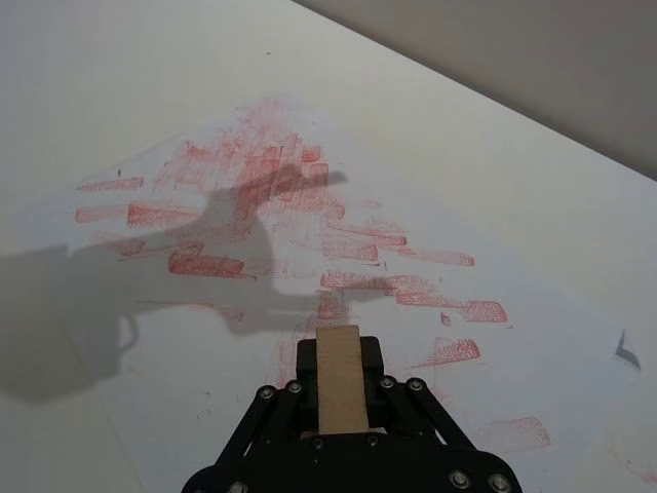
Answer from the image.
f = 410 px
Out of the stamp at (339, 388) and the spot at (182, 328), which is closer in?
a) the spot at (182, 328)
b) the stamp at (339, 388)
b)
Find the distance between the spot at (561, 95) and the camera.
a) 19 cm
b) 47 cm
c) 30 cm
d) 12 cm
c)
Could you estimate how far the spot at (458, 262) is from the camera?
a) 6 cm
b) 22 cm
c) 12 cm
d) 3 cm
b)
What distance is the spot at (633, 219) from the camera at?
a) 23 cm
b) 12 cm
a)
From the viewpoint of this shot, is the spot at (414, 117) under 14 cm away?
a) Yes
b) No
b)
